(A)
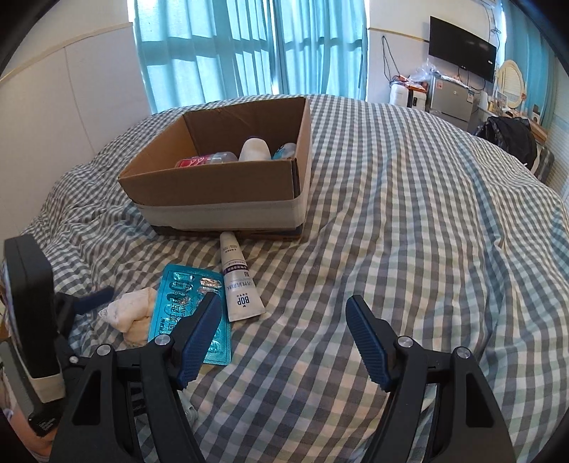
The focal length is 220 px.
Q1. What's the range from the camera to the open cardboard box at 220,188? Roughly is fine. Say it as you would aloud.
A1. Twenty centimetres

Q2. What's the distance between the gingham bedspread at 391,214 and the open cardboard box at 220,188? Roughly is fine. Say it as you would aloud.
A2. Twenty centimetres

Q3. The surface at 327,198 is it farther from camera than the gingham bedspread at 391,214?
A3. Yes

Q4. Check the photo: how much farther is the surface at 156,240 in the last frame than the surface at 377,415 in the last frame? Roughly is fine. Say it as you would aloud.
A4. Seventeen centimetres

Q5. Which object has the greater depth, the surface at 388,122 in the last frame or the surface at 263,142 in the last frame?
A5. The surface at 388,122 in the last frame

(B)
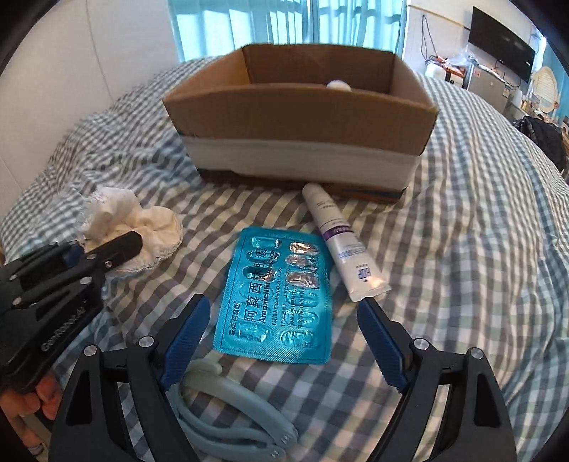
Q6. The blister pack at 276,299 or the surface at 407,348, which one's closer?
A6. The surface at 407,348

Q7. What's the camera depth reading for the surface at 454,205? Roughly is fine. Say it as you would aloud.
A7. Seventeen centimetres

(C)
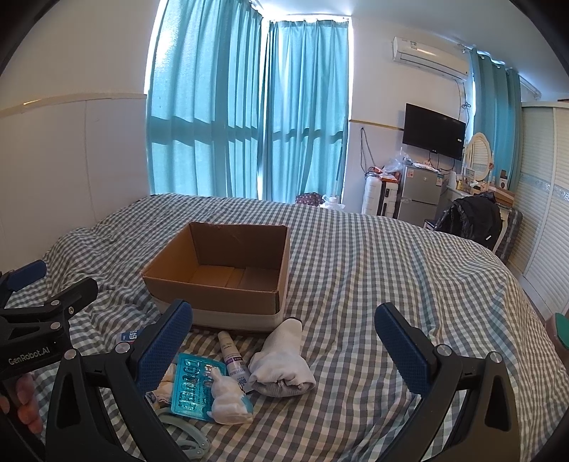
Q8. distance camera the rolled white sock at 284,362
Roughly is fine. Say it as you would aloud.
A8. Twenty-three centimetres

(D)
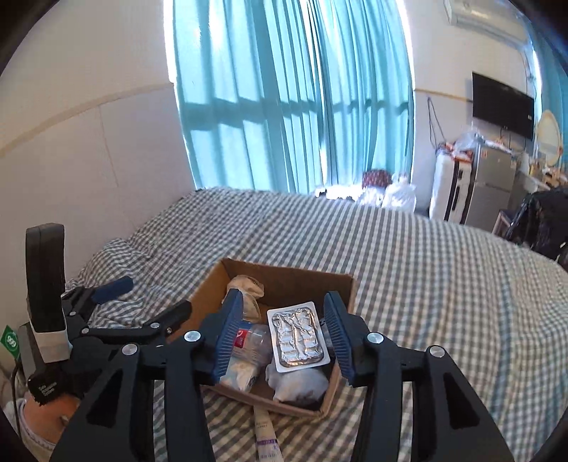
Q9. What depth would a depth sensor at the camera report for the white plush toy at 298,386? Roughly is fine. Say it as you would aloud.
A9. Twenty-two centimetres

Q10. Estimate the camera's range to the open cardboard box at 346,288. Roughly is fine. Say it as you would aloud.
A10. Twenty-nine centimetres

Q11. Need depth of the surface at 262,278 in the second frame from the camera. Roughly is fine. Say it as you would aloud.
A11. Fourteen centimetres

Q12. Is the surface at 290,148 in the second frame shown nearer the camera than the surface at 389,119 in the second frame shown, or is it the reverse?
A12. The surface at 389,119 in the second frame shown

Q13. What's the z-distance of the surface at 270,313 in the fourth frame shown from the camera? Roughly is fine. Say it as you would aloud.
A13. Thirty centimetres

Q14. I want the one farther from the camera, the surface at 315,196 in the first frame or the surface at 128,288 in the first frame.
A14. The surface at 315,196 in the first frame

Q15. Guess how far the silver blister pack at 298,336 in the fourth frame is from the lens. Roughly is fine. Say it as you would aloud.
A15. Twenty-seven centimetres

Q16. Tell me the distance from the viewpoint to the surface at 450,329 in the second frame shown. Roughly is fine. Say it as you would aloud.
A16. Eleven centimetres

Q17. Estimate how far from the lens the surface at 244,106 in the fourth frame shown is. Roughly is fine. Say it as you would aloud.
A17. One hundred eight centimetres

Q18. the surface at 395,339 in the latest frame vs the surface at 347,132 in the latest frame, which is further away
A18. The surface at 347,132 in the latest frame

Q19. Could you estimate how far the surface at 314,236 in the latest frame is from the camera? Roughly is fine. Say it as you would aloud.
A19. Fifty-one centimetres

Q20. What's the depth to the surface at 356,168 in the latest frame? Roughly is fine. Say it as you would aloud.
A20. Two hundred fifteen centimetres

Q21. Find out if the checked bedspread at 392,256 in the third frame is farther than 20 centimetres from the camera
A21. Yes

